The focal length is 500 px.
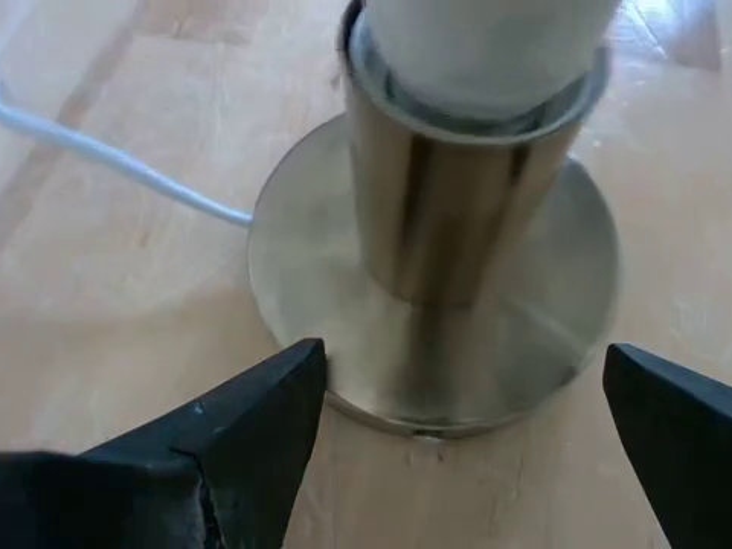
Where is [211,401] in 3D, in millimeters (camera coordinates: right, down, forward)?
(-23, 19, 77)

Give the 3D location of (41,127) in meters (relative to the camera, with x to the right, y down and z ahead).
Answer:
(-0.108, -0.049, 0.174)

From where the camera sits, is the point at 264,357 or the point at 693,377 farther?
the point at 264,357

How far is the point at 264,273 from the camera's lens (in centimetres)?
13.0

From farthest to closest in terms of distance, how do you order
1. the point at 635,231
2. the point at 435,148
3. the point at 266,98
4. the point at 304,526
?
the point at 266,98
the point at 635,231
the point at 304,526
the point at 435,148

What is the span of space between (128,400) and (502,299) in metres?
0.10

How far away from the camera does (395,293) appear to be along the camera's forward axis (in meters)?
0.12

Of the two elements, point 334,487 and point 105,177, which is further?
point 105,177

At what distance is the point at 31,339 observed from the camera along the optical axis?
5.48 inches

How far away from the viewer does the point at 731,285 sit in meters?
0.14

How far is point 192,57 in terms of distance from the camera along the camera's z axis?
0.622ft

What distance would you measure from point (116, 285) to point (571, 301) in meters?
0.12

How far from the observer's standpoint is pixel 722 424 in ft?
0.21

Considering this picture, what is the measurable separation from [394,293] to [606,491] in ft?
0.23

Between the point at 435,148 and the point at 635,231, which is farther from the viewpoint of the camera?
the point at 635,231

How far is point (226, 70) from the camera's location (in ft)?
0.61

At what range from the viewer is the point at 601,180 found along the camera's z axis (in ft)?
0.51

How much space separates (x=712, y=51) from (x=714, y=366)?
13.7 cm

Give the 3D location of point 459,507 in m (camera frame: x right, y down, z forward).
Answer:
(0.023, 0.056, 0.116)

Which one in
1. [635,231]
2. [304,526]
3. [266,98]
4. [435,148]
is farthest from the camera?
[266,98]

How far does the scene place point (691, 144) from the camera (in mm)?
165

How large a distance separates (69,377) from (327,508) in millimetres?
76

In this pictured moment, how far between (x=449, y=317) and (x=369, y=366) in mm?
23
